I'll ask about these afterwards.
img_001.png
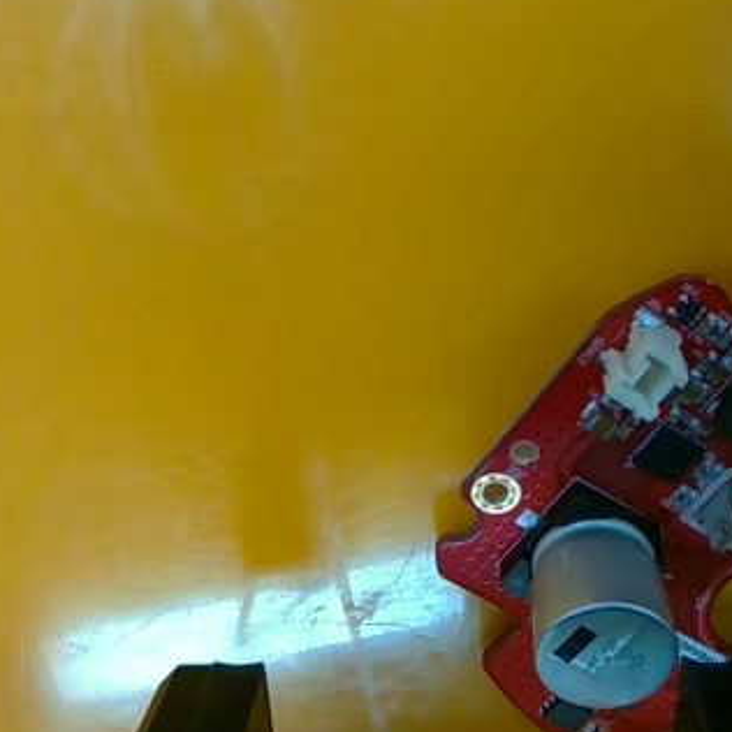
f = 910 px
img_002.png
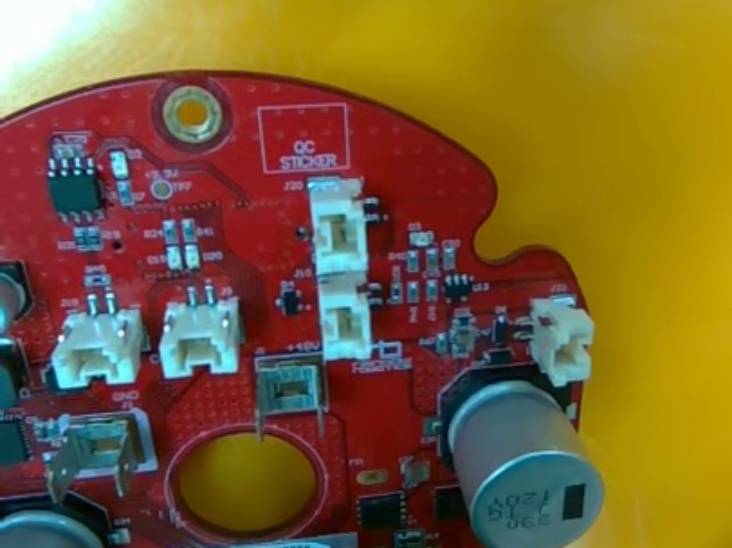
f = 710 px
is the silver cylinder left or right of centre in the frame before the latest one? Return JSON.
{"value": "right"}
